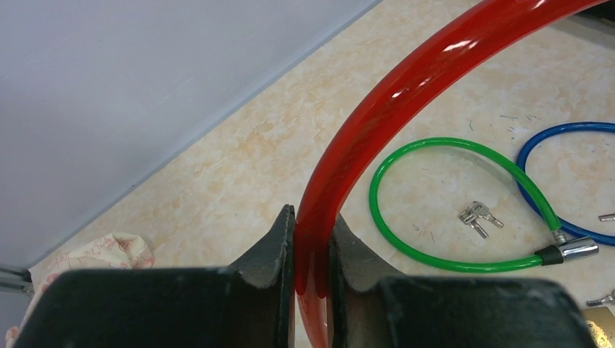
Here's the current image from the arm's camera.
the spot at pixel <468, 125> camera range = 475 millimeters
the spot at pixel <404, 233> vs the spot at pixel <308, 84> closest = The spot at pixel <404, 233>
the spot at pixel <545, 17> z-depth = 73 millimeters
